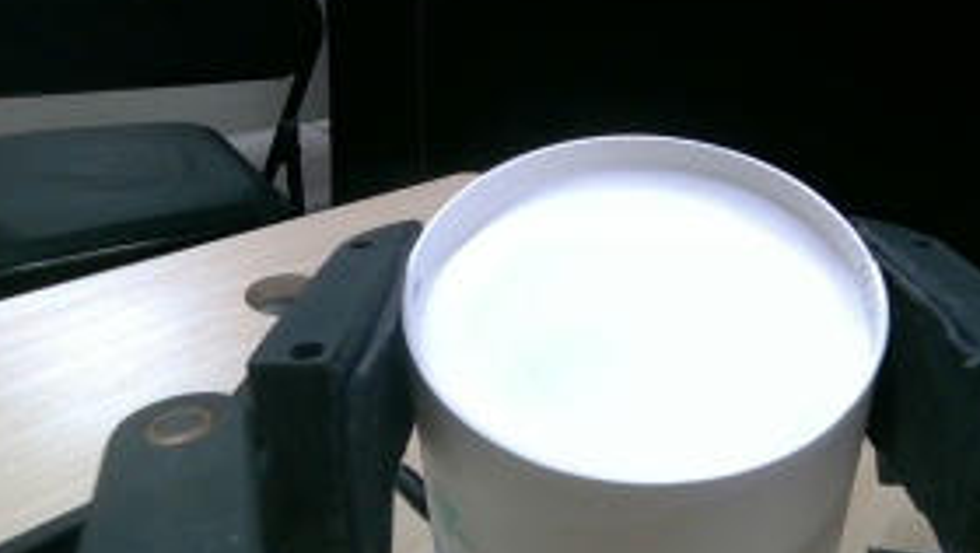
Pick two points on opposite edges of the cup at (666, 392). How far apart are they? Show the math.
Actual size: about 4.7 cm
Opposite edges: (414, 392), (873, 392)
Apparent size = 873 - 414 = 459 px
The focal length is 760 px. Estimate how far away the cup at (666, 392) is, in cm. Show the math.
Distance from the camera = focal length * actual size / apparent size = 760 * 4.7 / 459 = 7.8 cm
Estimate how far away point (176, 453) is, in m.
0.063
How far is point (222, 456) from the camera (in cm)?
6.3
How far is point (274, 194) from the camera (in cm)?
111.3
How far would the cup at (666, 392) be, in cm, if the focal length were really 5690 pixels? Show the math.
Distance from the camera = focal length * actual size / apparent size = 5690 * 4.7 / 459 = 58.3 cm
